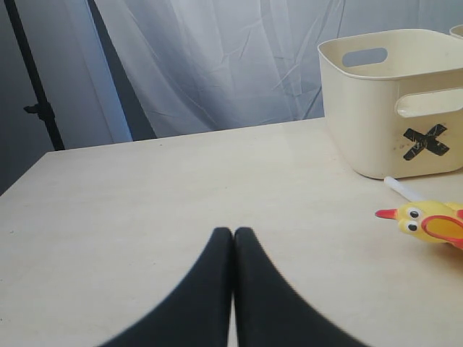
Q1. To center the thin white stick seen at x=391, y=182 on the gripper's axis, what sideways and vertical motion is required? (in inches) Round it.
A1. Move the gripper 8 in right and 5 in down.

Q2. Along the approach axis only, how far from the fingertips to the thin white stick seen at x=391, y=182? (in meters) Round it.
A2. It's 0.32 m.

